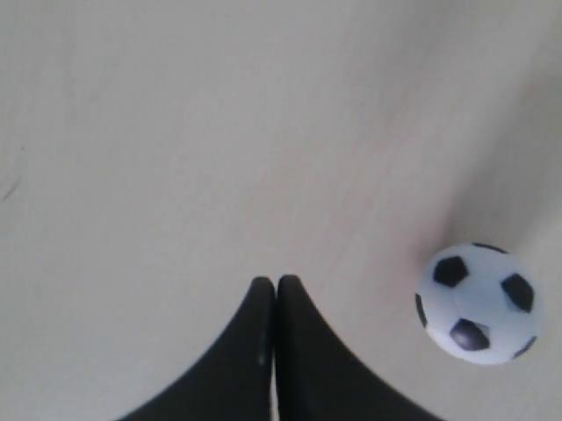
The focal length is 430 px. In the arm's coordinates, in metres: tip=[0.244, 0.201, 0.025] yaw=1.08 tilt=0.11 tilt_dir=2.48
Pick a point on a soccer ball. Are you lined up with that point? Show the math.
Soccer ball: pixel (479, 304)
Going straight down, the gripper lands at: (275, 267)
Offset right in the image ≈ 0.054 m
Offset up in the image ≈ 0.004 m
Image right, in the arm's axes = (cos(yaw), sin(yaw)) = (cos(1.08), sin(1.08)) = (0.471, 0.882)
Image up, in the arm's axes = (-sin(yaw), cos(yaw)) = (-0.882, 0.471)
Move = offset right × image right + offset up × image up = 0.054 × (0.471, 0.882) + 0.004 × (-0.882, 0.471) = (0.022, 0.050) m
New position = tip + move = (0.244, 0.201) + (0.022, 0.050) = (0.266, 0.251) m
Length of the move = √(0.022² + 0.050²) = 0.055 m
Lined up (within 0.02 m)? 0.055 ≥ 0.02, so no
